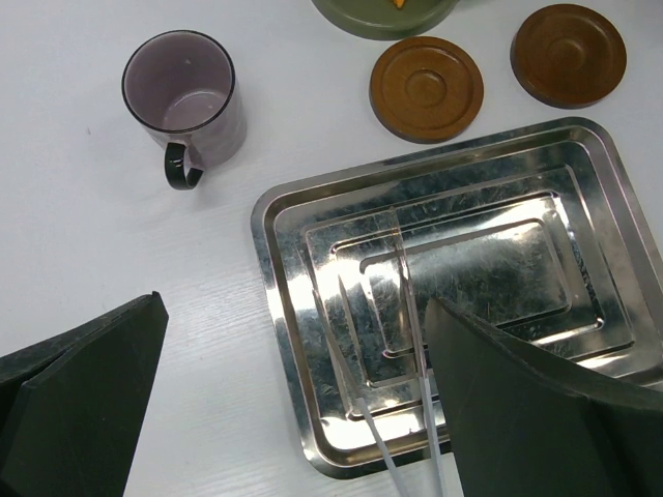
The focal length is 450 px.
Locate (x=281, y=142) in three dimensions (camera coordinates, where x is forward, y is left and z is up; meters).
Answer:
(0.428, 0.048, 0.101)

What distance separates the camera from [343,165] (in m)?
0.426

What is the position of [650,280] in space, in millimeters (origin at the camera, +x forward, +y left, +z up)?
(410, -283, -28)

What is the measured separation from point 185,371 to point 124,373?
0.946ft

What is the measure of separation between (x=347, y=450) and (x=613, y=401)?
33.9cm

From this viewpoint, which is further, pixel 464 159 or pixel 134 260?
pixel 464 159

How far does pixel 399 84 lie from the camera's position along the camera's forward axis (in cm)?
43.6

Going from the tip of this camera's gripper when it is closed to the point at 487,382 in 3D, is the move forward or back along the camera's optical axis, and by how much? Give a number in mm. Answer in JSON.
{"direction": "back", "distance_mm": 50}

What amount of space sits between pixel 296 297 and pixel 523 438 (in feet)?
1.056

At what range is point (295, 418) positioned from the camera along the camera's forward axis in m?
0.379

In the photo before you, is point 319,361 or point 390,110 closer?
point 319,361

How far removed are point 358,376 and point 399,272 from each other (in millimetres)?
98

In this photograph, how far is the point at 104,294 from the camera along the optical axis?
393 mm

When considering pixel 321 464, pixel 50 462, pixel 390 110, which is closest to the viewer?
pixel 50 462

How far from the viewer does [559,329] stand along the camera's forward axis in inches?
15.86

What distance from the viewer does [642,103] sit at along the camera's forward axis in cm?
45.2

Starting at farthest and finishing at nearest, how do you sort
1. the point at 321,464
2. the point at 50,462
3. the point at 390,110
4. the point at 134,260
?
the point at 390,110
the point at 134,260
the point at 321,464
the point at 50,462

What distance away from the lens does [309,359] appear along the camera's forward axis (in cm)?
38.7

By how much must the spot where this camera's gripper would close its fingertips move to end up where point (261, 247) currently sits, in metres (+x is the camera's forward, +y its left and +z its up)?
(0.249, 0.051, 0.019)

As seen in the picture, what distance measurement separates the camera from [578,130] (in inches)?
17.11

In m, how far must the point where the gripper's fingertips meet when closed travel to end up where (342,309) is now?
0.252

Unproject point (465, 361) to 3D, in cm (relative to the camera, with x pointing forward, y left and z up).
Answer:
(11.3, -3.3, -2.8)

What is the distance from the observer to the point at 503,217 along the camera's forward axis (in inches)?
16.58

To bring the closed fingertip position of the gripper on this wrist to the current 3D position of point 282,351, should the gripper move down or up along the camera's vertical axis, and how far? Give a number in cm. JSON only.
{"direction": "down", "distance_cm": 7.0}

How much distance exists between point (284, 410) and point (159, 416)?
0.107m

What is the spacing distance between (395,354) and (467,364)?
0.288 m
